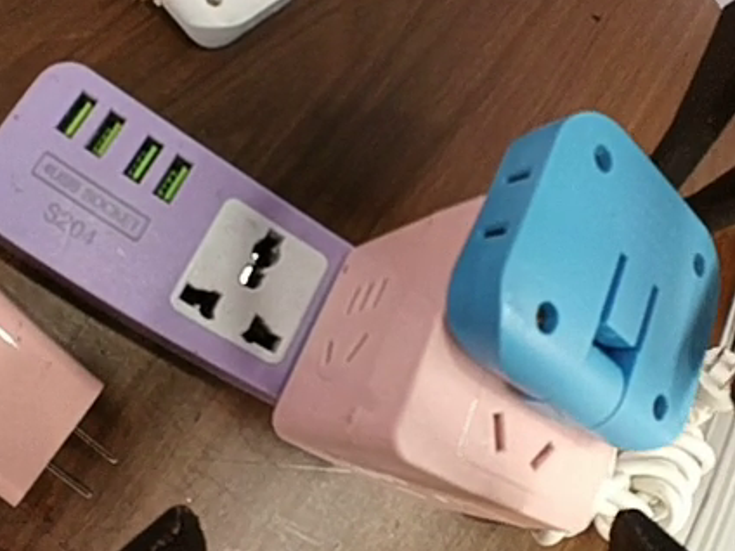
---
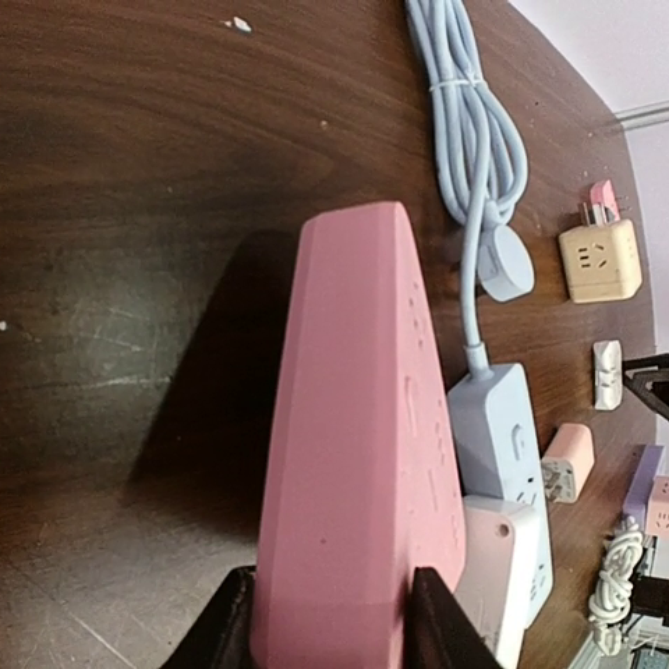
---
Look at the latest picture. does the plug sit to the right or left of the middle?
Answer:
right
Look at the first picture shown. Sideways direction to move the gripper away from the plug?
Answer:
left
